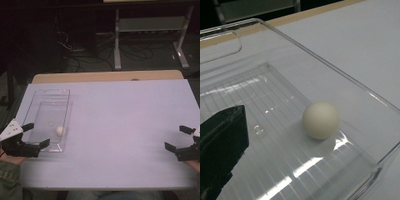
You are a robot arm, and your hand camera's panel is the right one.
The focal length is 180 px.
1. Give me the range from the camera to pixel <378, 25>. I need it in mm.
454 millimetres
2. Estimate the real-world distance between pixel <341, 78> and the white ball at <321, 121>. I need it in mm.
49 millimetres
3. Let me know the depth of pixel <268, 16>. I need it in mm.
1971 millimetres
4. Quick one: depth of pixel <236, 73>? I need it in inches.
12.8 inches
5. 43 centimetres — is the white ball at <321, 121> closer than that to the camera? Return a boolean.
true
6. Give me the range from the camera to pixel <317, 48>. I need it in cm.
38.0 centimetres
